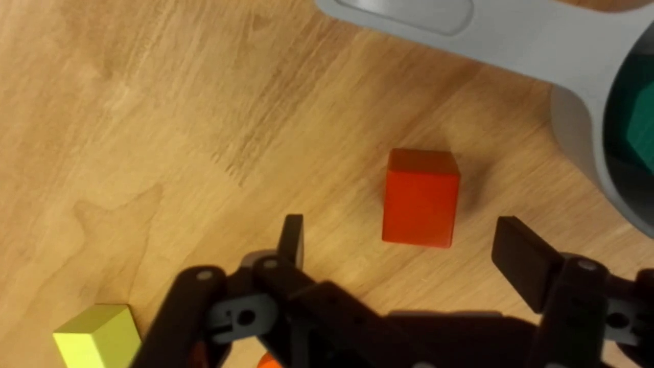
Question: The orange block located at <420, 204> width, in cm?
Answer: 2.7

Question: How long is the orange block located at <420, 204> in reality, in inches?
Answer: 1.7

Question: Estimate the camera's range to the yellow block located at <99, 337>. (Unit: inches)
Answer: 8.8

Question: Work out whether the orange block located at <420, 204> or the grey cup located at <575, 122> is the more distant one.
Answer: orange block

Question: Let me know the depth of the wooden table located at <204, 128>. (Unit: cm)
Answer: 19.2

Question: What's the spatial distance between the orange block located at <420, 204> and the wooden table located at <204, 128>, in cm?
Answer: 11.5

